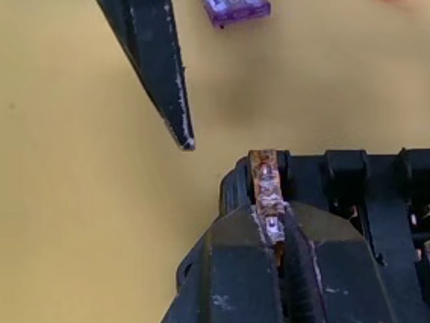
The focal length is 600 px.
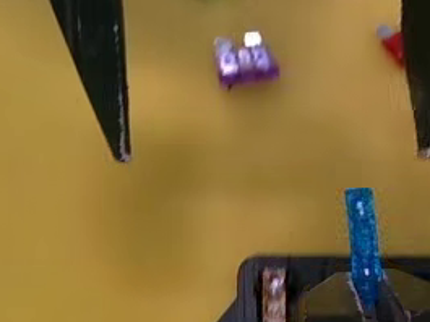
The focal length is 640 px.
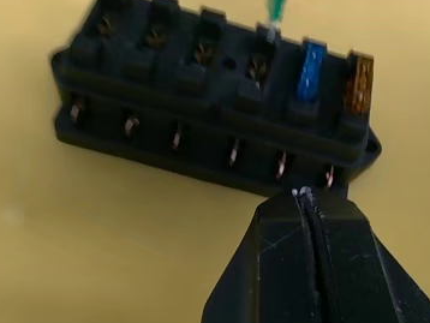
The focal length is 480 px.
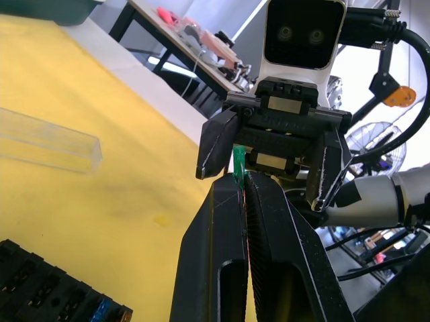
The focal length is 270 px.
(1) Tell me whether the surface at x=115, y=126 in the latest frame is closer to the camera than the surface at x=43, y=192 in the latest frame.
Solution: no
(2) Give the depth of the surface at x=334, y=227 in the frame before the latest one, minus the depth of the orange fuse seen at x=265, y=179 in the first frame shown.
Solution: -4 centimeters
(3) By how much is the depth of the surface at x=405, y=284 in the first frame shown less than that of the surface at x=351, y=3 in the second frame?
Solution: 11 centimeters
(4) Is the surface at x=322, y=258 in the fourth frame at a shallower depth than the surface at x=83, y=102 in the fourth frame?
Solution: yes
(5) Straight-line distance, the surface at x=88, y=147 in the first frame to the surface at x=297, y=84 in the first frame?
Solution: around 6 centimeters
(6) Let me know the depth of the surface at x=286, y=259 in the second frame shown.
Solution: around 14 centimeters
